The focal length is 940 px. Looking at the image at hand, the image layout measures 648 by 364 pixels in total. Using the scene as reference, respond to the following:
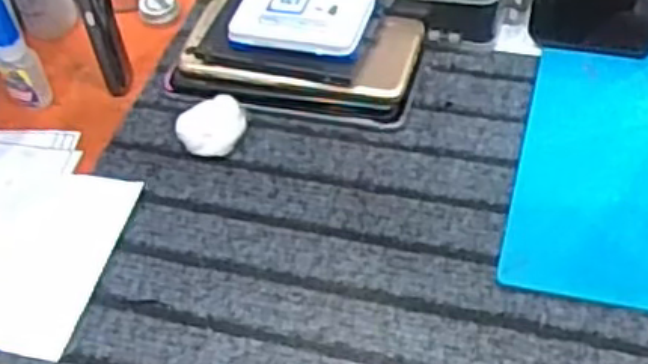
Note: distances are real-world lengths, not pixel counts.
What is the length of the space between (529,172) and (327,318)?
0.14 meters

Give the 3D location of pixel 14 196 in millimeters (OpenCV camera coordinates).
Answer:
(-184, 8, 559)

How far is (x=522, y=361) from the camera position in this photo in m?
0.46

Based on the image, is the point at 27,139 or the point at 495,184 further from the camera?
the point at 27,139

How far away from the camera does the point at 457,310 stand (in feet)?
1.57

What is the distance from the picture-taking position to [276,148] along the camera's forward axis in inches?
22.15

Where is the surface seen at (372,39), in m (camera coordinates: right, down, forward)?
(0.030, -0.087, 0.573)

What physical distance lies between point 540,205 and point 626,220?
4.5 centimetres

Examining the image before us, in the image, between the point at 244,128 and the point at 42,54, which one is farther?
the point at 42,54

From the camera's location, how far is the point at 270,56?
0.56 m

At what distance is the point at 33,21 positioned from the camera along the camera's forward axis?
25.35 inches

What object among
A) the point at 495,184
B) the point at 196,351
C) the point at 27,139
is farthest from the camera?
the point at 27,139

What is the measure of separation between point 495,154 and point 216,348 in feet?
0.64

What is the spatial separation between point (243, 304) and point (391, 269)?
80mm

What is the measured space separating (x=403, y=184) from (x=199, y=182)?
0.12 meters

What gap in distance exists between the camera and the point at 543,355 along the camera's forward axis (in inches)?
17.97

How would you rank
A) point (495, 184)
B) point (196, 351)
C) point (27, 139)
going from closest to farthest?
1. point (196, 351)
2. point (495, 184)
3. point (27, 139)

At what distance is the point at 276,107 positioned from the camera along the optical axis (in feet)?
1.89

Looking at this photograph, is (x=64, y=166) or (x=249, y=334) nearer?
(x=249, y=334)

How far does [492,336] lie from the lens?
0.47 metres

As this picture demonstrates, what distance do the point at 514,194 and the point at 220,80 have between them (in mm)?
191

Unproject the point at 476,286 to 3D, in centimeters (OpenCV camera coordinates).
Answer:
(7.9, 5.4, 48.6)

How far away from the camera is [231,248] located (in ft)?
1.70
